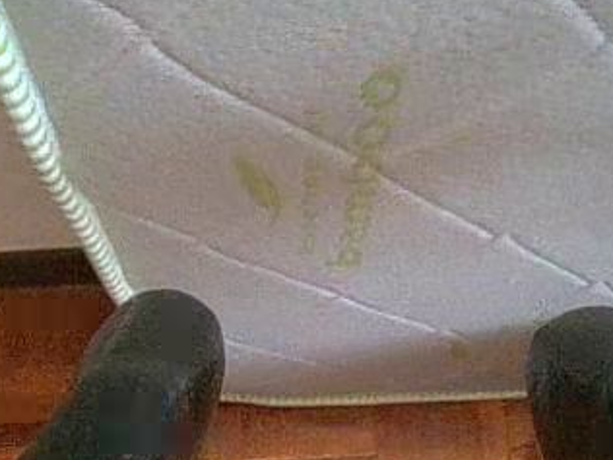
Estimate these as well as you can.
Q1. Let me know the depth of the surface at (154, 437).
A1. About 2.7 inches from the camera.

Q2. Need depth of the surface at (338, 214) from the camera.
A2. Approximately 13.8 inches.

Q3. Judging from the image, how far is the surface at (400, 132) from the surface at (154, 437)?
A3. Just about 9.2 inches.

Q4. Please give distance of the surface at (88, 212) from the surface at (245, 230).
A4. Estimated: 2.7 inches.

Q5. Report the depth difference of the surface at (88, 212) with respect to the surface at (400, 132).
A5. Depth difference is 2.0 inches.

Q6. Which one is more distant from the lens: the surface at (245, 230) or the surface at (476, 327)?
A6. The farther one is the surface at (476, 327).

